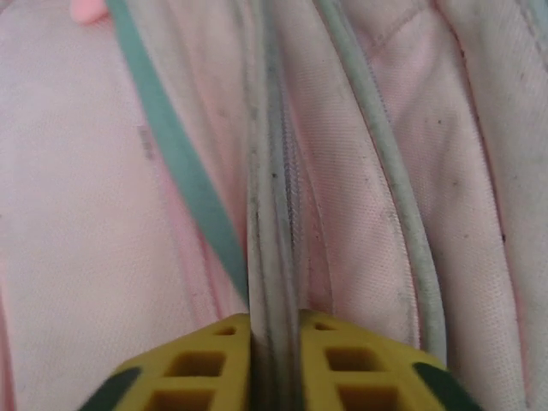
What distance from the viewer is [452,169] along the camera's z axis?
0.109 m

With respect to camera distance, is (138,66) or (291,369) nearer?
(291,369)

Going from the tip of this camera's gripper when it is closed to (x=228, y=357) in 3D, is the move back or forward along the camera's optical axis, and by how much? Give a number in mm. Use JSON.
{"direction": "back", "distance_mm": 26}

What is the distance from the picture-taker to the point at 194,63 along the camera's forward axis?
127 mm

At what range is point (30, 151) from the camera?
145 millimetres

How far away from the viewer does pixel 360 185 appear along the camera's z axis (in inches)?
3.97

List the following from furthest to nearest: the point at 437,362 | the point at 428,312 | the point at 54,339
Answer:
the point at 54,339
the point at 428,312
the point at 437,362

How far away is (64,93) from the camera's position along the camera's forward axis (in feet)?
0.493

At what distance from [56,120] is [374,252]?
0.145 m

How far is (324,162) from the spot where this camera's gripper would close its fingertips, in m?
0.052

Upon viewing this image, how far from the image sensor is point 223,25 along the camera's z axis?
0.401 ft

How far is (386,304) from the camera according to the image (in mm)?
96

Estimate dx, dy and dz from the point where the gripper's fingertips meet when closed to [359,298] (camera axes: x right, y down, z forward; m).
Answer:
(0.026, -0.006, 0.006)

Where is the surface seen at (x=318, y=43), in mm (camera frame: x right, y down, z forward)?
(16, -52, 109)

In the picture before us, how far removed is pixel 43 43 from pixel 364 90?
149 mm

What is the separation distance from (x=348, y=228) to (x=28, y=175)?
0.448 ft

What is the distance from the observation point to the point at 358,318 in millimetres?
99

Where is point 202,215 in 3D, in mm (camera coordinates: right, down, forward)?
(-24, 4, 116)

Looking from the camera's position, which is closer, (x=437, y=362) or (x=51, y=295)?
(x=437, y=362)

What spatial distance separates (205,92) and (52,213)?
82 mm

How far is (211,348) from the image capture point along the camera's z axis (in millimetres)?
72

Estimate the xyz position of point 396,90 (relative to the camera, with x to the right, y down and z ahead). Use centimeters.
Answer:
(4.4, -4.0, 11.7)

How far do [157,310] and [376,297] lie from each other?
0.078 m

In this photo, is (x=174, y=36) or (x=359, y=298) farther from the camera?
(x=174, y=36)

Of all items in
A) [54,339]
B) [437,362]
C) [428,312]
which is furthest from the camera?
[54,339]

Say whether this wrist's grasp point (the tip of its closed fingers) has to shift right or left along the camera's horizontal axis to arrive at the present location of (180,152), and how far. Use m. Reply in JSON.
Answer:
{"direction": "left", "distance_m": 0.033}
